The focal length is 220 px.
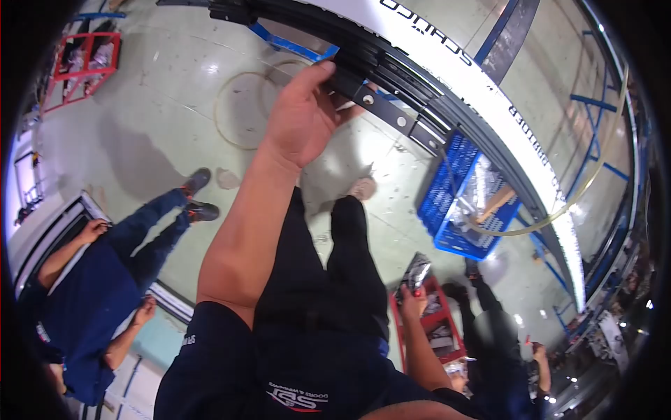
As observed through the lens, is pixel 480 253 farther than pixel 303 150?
Yes

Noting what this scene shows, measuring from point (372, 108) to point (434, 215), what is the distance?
3.049ft

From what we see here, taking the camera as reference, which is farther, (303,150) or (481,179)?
(481,179)

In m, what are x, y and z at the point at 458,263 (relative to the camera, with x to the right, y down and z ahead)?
(0.946, 0.373, 1.419)

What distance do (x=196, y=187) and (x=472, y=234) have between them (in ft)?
5.43

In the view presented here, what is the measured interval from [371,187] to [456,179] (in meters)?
0.45

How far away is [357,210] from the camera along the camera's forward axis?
1005 mm

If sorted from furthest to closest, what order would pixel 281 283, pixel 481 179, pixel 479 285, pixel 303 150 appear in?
1. pixel 479 285
2. pixel 481 179
3. pixel 281 283
4. pixel 303 150

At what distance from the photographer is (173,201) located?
98.8cm

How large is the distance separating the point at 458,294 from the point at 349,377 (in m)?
1.47

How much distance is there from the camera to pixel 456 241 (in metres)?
1.02

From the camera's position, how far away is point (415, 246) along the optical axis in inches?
50.31

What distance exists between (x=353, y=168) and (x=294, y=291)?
2.506ft

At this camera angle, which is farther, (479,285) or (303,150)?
(479,285)

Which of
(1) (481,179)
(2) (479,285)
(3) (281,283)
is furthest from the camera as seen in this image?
(2) (479,285)

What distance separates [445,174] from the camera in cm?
100.4

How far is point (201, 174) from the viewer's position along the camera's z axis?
1.08 m

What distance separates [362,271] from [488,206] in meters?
0.93

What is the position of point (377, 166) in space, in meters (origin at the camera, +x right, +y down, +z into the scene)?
(0.231, -0.258, 1.114)

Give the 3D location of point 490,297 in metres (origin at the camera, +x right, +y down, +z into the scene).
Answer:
(1.038, 0.554, 1.075)

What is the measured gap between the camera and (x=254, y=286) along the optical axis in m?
0.27

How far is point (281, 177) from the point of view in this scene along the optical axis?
237 mm

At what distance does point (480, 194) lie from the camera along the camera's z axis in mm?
1003
